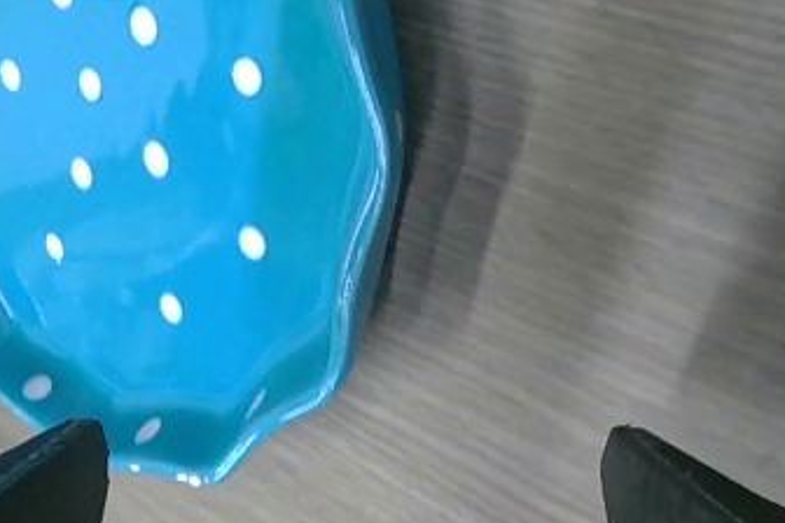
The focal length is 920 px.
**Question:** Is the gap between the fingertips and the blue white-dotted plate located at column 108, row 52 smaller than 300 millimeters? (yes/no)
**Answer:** Yes

